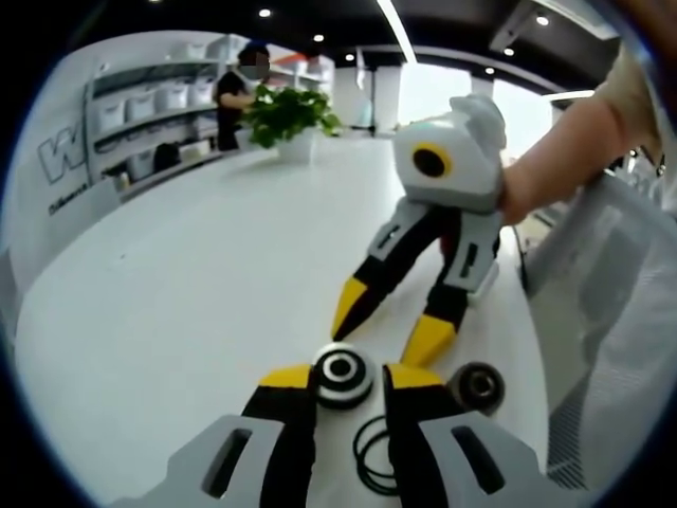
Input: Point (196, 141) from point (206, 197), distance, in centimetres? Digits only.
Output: 240.4
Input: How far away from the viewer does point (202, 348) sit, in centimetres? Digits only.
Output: 14.7
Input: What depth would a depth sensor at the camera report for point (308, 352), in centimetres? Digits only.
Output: 15.5
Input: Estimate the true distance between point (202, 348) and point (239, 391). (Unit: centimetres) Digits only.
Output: 5.3
